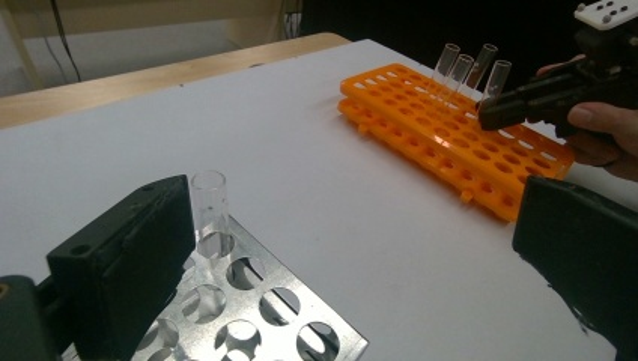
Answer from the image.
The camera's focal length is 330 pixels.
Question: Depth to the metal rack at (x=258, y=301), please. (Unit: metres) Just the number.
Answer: 0.149

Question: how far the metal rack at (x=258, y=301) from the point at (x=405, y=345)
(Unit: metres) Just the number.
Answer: 0.124

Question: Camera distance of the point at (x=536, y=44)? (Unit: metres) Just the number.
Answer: 0.894

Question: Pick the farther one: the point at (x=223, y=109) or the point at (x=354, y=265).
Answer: point at (x=223, y=109)

